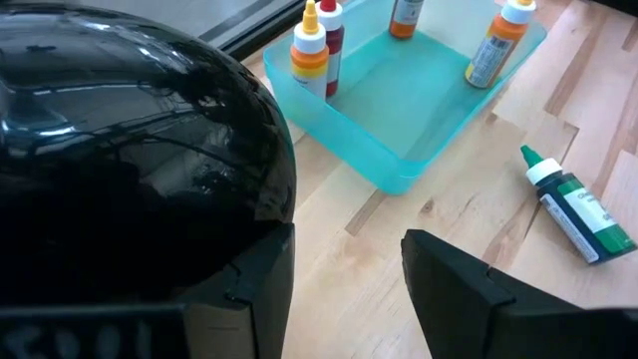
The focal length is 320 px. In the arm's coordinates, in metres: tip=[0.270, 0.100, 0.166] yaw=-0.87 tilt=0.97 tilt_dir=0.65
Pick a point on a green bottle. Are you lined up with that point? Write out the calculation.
Green bottle: pixel (601, 239)
Where the gripper would land if it went straight down: (320, 331)
Gap right in the image ≈ 0.223 m
Gap up in the image ≈ 0.062 m
Image right, in the arm's axes = (cos(yaw), sin(yaw)) = (cos(-0.87), sin(-0.87)) = (0.645, -0.764)
Image up, in the arm's axes = (-sin(yaw), cos(yaw)) = (0.764, 0.645)
Move = gap right × image right + gap up × image up = 0.223 × (0.645, -0.764) + 0.062 × (0.764, 0.645) = (0.191, -0.130) m
Goal = tip + move = (0.270, 0.100) + (0.191, -0.130) = (0.461, -0.030) m
Length of the move = √(0.191² + (-0.130)²) = 0.231 m
Lined up (within 0.02 m)? 0.231 ≥ 0.02, so no
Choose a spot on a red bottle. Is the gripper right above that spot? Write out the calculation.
Red bottle: pixel (335, 43)
Where the gripper would land if it went straight down: (320, 331)
Gap right in the image ≈ 0.009 m
Gap up in the image ≈ 0.237 m
Image right, in the arm's axes = (cos(yaw), sin(yaw)) = (cos(-0.87), sin(-0.87)) = (0.645, -0.764)
Image up, in the arm's axes = (-sin(yaw), cos(yaw)) = (0.764, 0.645)
Move = gap right × image right + gap up × image up = 0.009 × (0.645, -0.764) + 0.237 × (0.764, 0.645) = (0.187, 0.146) m
Goal = tip + move = (0.270, 0.100) + (0.187, 0.146) = (0.457, 0.246) m
Length of the move = √(0.187² + 0.146²) = 0.237 m
Lined up (within 0.02 m)? 0.237 ≥ 0.02, so no
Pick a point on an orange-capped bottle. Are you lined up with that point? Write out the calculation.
Orange-capped bottle: pixel (508, 28)
Where the gripper would land if it went straight down: (320, 331)
Gap right in the image ≈ 0.181 m
Gap up in the image ≈ 0.259 m
Image right, in the arm's axes = (cos(yaw), sin(yaw)) = (cos(-0.87), sin(-0.87)) = (0.645, -0.764)
Image up, in the arm's axes = (-sin(yaw), cos(yaw)) = (0.764, 0.645)
Move = gap right × image right + gap up × image up = 0.181 × (0.645, -0.764) + 0.259 × (0.764, 0.645) = (0.315, 0.029) m
Goal = tip + move = (0.270, 0.100) + (0.315, 0.029) = (0.585, 0.129) m
Length of the move = √(0.315² + 0.029²) = 0.316 m
Lined up (within 0.02 m)? 0.316 ≥ 0.02, so no
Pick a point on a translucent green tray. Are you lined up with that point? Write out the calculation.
Translucent green tray: pixel (406, 103)
Where the gripper would land if it went straight down: (320, 331)
Gap right in the image ≈ 0.096 m
Gap up in the image ≈ 0.236 m
Image right, in the arm's axes = (cos(yaw), sin(yaw)) = (cos(-0.87), sin(-0.87)) = (0.645, -0.764)
Image up, in the arm's axes = (-sin(yaw), cos(yaw)) = (0.764, 0.645)
Move = gap right × image right + gap up × image up = 0.096 × (0.645, -0.764) + 0.236 × (0.764, 0.645) = (0.242, 0.079) m
Goal = tip + move = (0.270, 0.100) + (0.242, 0.079) = (0.512, 0.179) m
Length of the move = √(0.242² + 0.079²) = 0.255 m
Lined up (within 0.02 m)? 0.255 ≥ 0.02, so no
